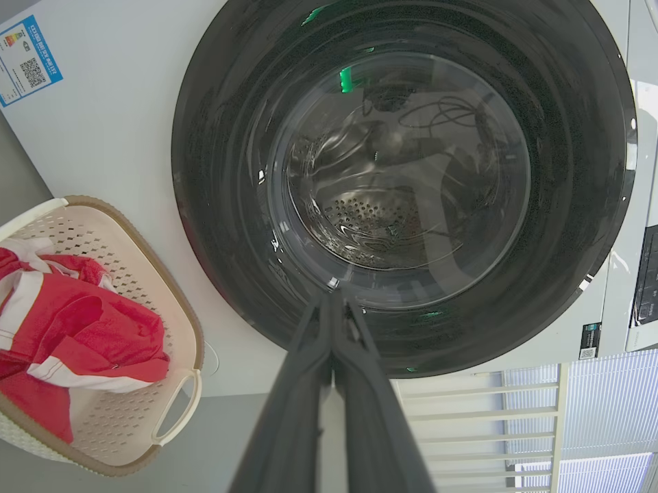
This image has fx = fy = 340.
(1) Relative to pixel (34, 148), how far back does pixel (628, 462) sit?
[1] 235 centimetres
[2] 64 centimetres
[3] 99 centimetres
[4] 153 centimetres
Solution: [3]
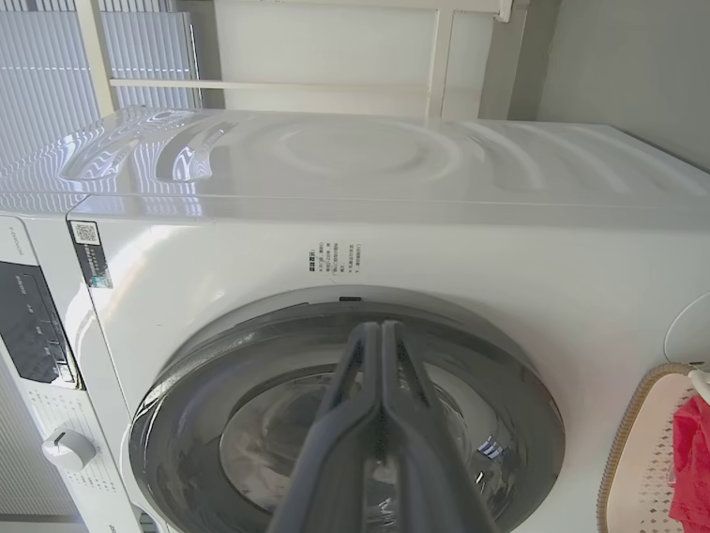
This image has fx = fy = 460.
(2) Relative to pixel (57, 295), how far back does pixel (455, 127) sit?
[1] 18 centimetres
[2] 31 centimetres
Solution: [1]
